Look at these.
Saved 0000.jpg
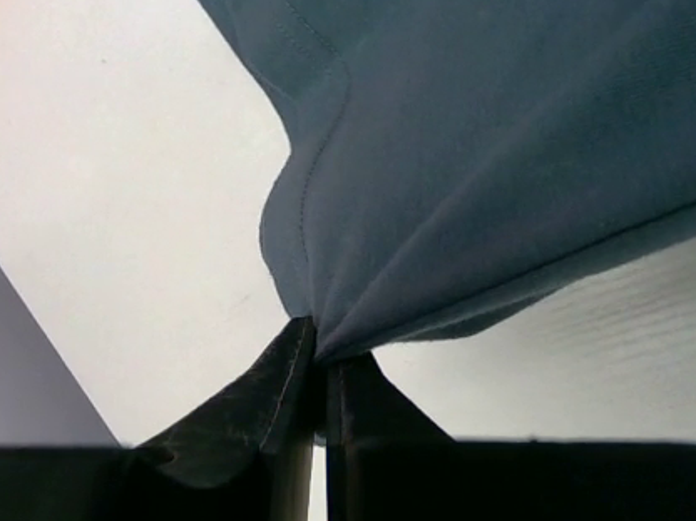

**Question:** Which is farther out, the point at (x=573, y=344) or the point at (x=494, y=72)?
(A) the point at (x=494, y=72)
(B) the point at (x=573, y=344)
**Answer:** (B)

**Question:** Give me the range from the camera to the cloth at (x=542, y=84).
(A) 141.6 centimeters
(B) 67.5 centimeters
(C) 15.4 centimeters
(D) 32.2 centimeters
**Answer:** (C)

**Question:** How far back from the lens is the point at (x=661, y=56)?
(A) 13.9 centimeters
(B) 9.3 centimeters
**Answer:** (A)

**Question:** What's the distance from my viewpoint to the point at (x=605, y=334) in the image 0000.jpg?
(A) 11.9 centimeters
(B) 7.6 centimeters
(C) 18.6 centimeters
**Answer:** (C)

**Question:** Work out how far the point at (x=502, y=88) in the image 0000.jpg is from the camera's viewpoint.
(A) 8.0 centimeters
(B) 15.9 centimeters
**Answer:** (B)

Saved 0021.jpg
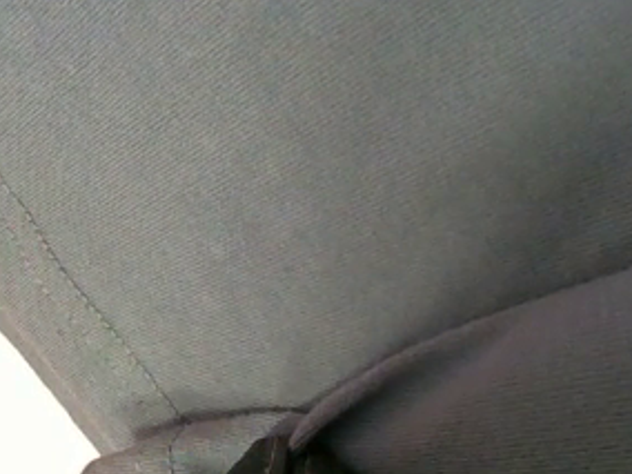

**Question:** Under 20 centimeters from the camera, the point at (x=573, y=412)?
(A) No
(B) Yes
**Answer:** (B)

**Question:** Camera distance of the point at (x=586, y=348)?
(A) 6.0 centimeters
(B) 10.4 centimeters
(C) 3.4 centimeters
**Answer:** (B)

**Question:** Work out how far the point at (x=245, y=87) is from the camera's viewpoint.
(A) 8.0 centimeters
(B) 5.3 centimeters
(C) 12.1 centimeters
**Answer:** (C)

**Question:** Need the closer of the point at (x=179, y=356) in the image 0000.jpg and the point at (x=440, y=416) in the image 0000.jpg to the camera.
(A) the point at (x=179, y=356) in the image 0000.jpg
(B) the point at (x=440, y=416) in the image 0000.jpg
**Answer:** (B)

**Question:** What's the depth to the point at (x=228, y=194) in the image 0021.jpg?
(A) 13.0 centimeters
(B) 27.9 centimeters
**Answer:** (A)

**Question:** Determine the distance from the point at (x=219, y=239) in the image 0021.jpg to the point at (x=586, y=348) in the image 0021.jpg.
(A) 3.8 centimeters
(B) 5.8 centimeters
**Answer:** (B)

